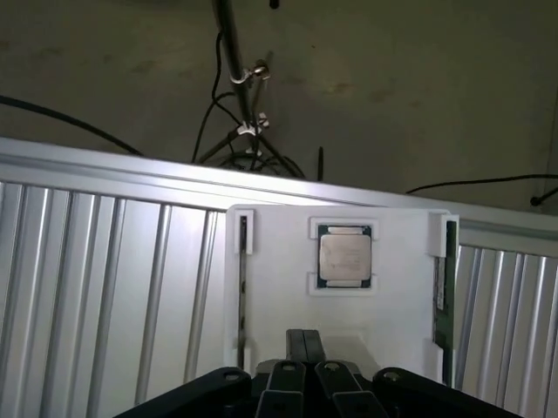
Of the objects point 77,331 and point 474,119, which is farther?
point 474,119

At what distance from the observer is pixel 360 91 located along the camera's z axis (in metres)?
1.185

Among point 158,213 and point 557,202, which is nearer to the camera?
point 158,213

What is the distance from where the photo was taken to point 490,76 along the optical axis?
1.213 m

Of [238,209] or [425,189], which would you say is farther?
[425,189]

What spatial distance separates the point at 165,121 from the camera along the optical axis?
1135mm

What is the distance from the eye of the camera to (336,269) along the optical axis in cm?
28.1

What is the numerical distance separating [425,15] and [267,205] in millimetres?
1273

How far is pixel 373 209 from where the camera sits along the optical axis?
296mm

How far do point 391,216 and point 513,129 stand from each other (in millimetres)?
1208

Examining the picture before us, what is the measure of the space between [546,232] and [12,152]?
477 millimetres

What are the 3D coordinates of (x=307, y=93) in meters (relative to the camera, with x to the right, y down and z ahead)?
(0.099, -0.410, 1.175)

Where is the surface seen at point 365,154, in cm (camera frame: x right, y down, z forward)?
(29.7, -19.9, 116.8)

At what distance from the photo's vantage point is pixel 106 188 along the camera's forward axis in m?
0.293

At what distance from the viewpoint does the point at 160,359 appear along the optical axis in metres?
0.294

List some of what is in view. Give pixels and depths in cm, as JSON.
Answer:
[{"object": "ribbed silver table", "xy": [105, 278], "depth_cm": 29.3}, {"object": "flat white plastic tray", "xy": [279, 287], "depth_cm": 29.1}]

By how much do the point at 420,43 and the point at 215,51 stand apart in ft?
2.364

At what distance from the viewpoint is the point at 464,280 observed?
0.308 m
